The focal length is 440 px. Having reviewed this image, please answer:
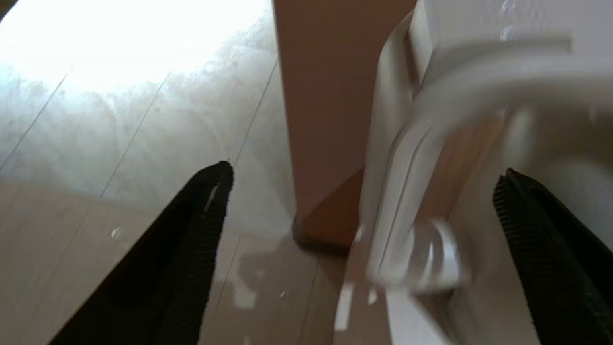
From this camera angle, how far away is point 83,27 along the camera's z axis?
4.992 feet

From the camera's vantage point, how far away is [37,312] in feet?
3.493

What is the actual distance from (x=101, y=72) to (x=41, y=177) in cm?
38.3

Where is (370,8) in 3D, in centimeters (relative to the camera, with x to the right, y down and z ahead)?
(6.7, -17.2, 47.0)

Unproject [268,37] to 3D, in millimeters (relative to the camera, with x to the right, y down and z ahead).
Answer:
(-123, -439, 1469)

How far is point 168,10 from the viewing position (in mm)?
1543

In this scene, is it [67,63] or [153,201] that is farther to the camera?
[67,63]

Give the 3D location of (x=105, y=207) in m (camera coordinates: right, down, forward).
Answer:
(-0.540, 0.095, 1.201)

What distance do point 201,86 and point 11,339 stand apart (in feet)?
2.728

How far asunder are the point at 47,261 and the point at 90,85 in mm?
566

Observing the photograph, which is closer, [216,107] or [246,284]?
[246,284]

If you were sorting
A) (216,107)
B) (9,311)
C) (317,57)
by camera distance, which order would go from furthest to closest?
(216,107) > (9,311) > (317,57)

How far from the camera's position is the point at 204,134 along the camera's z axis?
1302 mm

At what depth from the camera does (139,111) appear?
1.348 m

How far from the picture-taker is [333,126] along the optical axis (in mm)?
677

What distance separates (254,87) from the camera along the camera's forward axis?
4.531 feet

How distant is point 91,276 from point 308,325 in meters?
0.555

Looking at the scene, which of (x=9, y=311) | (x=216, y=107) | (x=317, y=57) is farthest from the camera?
(x=216, y=107)

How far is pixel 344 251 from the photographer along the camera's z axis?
1092mm

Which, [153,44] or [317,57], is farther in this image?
[153,44]

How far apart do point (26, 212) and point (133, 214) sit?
0.971 ft

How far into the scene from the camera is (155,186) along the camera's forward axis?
4.014 feet

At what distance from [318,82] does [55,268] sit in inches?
35.80
